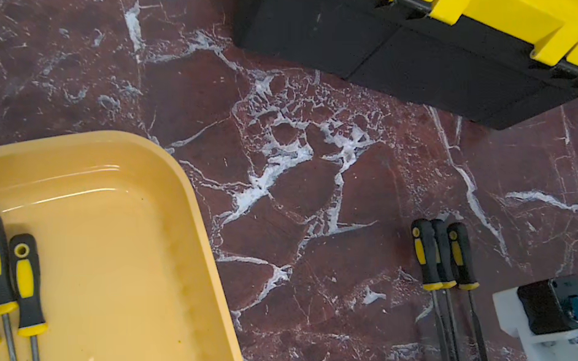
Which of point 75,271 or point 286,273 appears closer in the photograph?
point 75,271

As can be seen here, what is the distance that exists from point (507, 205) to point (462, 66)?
179 mm

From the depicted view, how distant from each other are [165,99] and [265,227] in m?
0.130

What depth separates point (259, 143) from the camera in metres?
0.368

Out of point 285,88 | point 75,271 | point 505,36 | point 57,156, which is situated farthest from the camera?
point 285,88

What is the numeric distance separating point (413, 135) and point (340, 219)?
0.134 m

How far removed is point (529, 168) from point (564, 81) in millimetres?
165

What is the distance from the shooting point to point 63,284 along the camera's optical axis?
262 mm

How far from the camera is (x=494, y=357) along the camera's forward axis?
1.382 feet

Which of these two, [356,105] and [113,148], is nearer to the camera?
[113,148]

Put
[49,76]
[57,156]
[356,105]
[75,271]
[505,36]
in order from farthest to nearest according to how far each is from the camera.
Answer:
[356,105] → [505,36] → [49,76] → [75,271] → [57,156]

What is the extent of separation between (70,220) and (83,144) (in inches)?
2.59

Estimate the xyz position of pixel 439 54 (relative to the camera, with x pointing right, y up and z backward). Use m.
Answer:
(0.126, 0.100, -0.380)

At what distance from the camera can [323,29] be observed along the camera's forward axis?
0.359m

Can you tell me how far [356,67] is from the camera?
0.410 meters

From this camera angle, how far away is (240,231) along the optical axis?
33.6 centimetres

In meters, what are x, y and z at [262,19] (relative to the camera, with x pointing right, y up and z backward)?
(-0.024, 0.122, -0.347)

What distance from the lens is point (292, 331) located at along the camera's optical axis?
0.332 metres

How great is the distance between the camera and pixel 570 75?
14.60 inches

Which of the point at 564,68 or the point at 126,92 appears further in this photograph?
the point at 564,68

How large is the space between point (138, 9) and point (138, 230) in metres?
0.182

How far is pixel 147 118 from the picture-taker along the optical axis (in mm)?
327

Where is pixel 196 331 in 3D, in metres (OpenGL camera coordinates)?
(-0.067, -0.101, -0.283)
